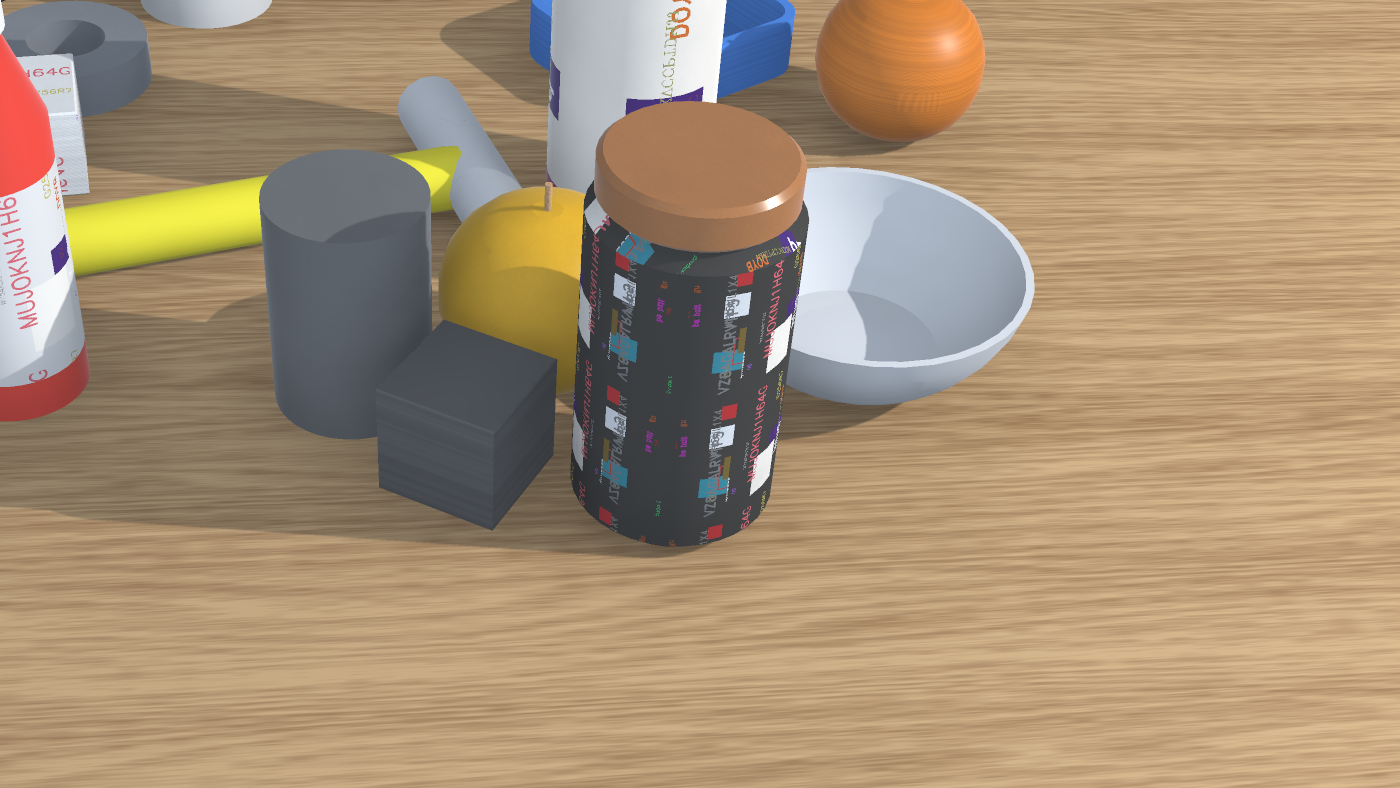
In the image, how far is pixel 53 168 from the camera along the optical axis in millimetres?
587

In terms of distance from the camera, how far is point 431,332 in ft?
2.00

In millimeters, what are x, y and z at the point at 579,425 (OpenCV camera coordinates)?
(-38, 10, 590)

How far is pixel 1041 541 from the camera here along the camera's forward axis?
0.62 meters

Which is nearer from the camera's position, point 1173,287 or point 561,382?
point 561,382

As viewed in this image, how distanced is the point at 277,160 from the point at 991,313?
0.974 ft

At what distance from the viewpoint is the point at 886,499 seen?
24.76 inches

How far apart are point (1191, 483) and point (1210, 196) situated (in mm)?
192

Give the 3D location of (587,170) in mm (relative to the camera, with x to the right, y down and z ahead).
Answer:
(-43, -86, 714)

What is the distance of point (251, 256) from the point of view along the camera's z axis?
0.71 m

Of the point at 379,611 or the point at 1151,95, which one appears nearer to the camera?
the point at 379,611

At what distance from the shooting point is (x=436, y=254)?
0.72 meters

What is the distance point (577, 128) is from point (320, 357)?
0.503 ft

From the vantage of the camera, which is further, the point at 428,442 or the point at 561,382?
the point at 561,382

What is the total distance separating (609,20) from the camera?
2.202 feet

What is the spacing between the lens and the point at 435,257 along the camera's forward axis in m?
0.71

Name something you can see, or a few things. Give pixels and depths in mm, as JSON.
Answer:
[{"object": "cylinder", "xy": [344, 283], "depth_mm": 589}, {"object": "jar", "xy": [685, 320], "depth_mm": 537}]

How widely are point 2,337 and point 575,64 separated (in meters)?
0.23
